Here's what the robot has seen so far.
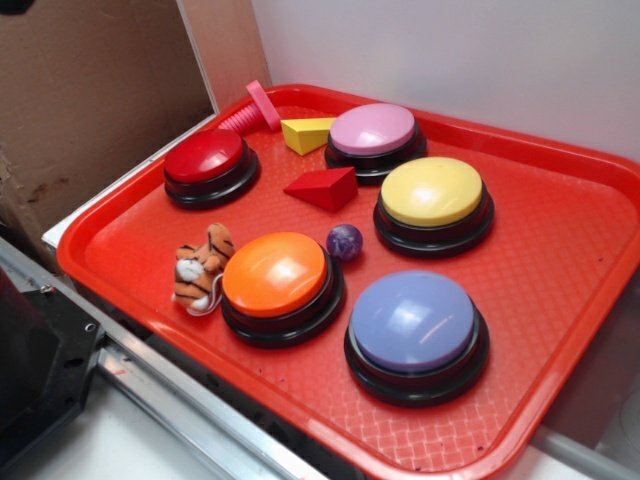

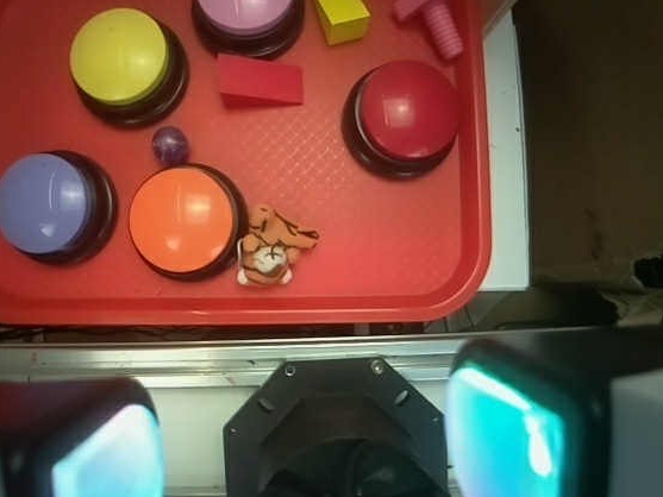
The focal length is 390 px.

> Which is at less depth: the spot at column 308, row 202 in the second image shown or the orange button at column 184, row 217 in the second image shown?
the orange button at column 184, row 217 in the second image shown
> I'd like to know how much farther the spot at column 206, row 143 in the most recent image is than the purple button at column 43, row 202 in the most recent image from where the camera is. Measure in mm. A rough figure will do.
47 mm
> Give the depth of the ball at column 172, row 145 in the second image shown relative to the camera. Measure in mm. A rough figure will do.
270 mm
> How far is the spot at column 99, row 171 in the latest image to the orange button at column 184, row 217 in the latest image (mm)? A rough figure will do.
82 mm
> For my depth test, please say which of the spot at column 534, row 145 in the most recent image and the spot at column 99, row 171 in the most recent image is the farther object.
the spot at column 534, row 145 in the most recent image
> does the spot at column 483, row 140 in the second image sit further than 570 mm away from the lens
no
